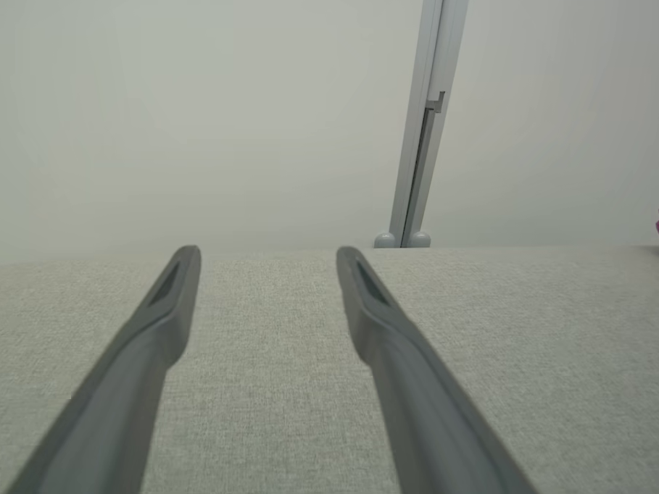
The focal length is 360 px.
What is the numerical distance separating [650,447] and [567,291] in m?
0.158

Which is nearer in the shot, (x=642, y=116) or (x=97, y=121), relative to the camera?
(x=97, y=121)

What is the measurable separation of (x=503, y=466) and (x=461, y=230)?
74.8 centimetres

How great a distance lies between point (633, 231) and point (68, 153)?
3.747 feet

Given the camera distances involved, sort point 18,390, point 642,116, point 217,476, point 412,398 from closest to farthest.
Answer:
1. point 412,398
2. point 217,476
3. point 18,390
4. point 642,116

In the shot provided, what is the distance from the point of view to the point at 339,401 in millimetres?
221

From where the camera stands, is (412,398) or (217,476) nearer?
(412,398)

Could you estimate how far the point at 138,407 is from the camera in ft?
0.202

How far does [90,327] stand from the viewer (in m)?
0.263

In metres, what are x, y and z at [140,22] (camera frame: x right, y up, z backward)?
(-0.290, 0.349, -0.492)

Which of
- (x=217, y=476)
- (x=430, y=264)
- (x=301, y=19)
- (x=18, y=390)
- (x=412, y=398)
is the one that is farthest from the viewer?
(x=301, y=19)

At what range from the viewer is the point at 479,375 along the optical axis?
0.247 m

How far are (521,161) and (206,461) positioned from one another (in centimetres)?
72.2

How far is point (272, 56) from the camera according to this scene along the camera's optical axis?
1.794ft

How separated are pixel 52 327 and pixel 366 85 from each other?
0.552 meters

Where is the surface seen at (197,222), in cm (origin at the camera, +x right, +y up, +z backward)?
(-25.8, 4.9, -66.7)

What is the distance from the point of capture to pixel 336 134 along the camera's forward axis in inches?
24.56

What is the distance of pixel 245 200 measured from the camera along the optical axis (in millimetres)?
658

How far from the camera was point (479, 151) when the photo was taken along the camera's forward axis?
2.233ft

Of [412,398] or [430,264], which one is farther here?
[430,264]

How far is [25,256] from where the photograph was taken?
0.649 m

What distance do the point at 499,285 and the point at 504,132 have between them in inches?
16.83

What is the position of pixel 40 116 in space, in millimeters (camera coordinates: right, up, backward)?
(-496, 225, -531)
